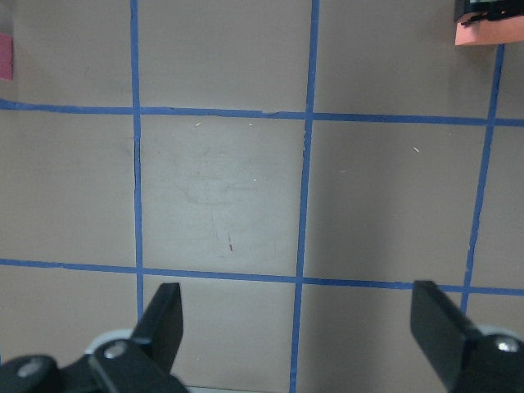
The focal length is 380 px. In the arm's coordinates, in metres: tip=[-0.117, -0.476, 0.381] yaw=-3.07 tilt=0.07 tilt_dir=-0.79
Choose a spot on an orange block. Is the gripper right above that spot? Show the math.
Orange block: at (508, 30)
Spot straight below the gripper: (294, 180)
Error right in the image: about 0.240 m
Error up in the image: about 0.176 m
Image right, in the arm's axes = (cos(yaw), sin(yaw)) = (cos(-3.07), sin(-3.07)) = (-0.997, -0.072)
Image up, in the arm's axes = (-sin(yaw), cos(yaw)) = (0.072, -0.997)
Move = error right * image right + error up * image up = 0.240 * (-0.997, -0.072) + 0.176 * (0.072, -0.997) = (-0.227, -0.193) m
Goal = tip + move = (-0.117, -0.476) + (-0.227, -0.193) = (-0.344, -0.669) m
Length of the move = sqrt((-0.227)^2 + (-0.193)^2) = 0.298 m
Lined up (within 0.02 m)? 0.298 >= 0.02, so no
